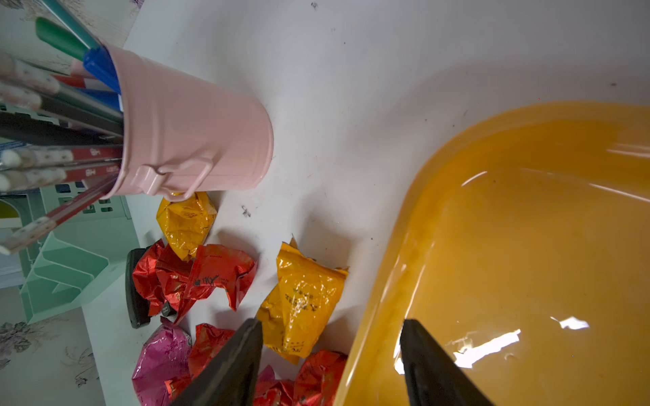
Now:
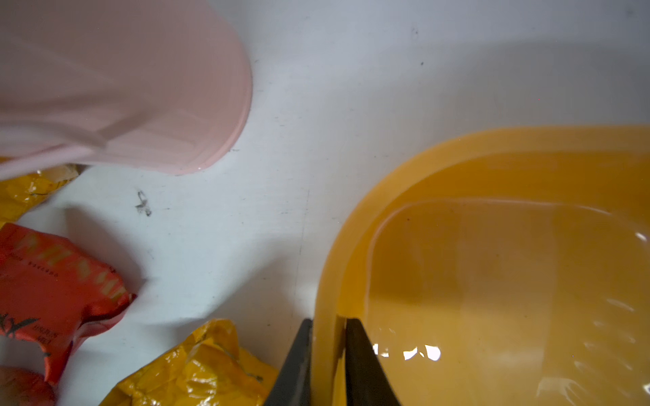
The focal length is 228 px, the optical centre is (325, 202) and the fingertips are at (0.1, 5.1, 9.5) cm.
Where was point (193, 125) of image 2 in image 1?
[245, 149]
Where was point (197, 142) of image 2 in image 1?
[252, 158]
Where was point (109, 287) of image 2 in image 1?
[243, 257]
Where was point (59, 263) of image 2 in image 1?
[220, 252]
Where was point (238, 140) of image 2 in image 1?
[273, 151]
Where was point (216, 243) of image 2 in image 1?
[283, 213]
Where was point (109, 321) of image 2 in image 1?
[248, 276]
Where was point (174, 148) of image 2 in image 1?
[241, 164]
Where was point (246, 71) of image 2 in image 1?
[263, 113]
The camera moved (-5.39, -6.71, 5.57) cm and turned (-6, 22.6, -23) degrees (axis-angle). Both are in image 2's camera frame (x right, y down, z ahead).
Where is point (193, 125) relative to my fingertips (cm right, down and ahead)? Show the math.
Match in image 1: (245, 149)
Lens distortion: small
Corrected for the turn = (245, 149) rotated by (6, -22.6, 23) degrees = (161, 51)
Parallax in y = 51 − 125 = -74 px
Pixels from centre = 51 − 202 = -151 px
Depth = (focal length × move down − pixels from centre × move ahead) / parallax = (228 × (-6.71) − (-151) × 5.57) / (-74) = (-1529.88 − (-841.07)) / (-74) = -688.81 / (-74) = 9.3 cm
Right of the camera ≈ -5.4 cm
Down from the camera ≈ -2.9 cm
From the fingertips = (right, down, depth) − fingertips = (-5.4, -2.9, 9.3) − (0.1, 5.1, 9.5) = (-5.5, -8.0, -0.2) cm
Between the fingers? no
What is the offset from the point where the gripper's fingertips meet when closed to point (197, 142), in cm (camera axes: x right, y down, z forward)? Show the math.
Match in image 1: (252, 158)
Lens distortion: small
Corrected for the turn = (252, 158) rotated by (6, -22.6, 23) degrees = (167, 67)
Parallax in y = 67 − 142 = -75 px
Pixels from centre = 67 − 202 = -135 px
Depth = (focal length × move down − pixels from centre × move ahead) / parallax = (228 × (-6.71) − (-135) × 5.57) / (-75) = (-1529.88 − (-751.95)) / (-75) = -777.93 / (-75) = 10.4 cm
Right of the camera = (x − centre x) × depth / focal length = (197 − 325) × 10.4 / 228 = -5.8 cm
Down from the camera = (y − centre y) × depth / focal length = (142 − 202) × 10.4 / 228 = -2.7 cm
From the fingertips = (right, down, depth) − fingertips = (-5.8, -2.7, 10.4) − (0.1, 5.1, 9.5) = (-5.9, -7.8, 0.9) cm
Between the fingers? no
